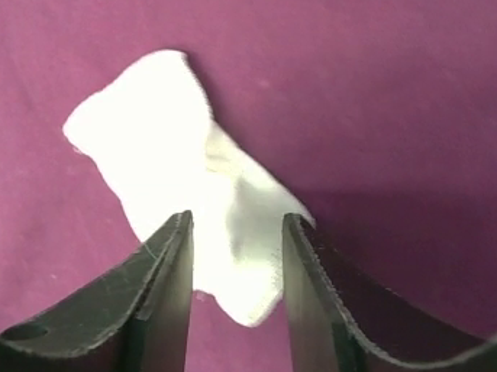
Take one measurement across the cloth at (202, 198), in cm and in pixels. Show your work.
Real span ≈ 8.1 cm
Edges: (112, 84), (281, 298)
Span in the image = √((281 − 112)² + (298 − 84)²) = 273 px
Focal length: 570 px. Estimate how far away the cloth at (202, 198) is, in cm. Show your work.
Depth = focal length × real span ÷ span in the image = 570 × 8.1 ÷ 273 = 16.9 cm
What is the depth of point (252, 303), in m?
0.162
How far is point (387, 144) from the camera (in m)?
0.129
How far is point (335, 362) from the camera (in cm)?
7.1
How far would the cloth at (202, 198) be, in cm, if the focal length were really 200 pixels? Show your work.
Depth = focal length × real span ÷ span in the image = 200 × 8.1 ÷ 273 = 5.9 cm
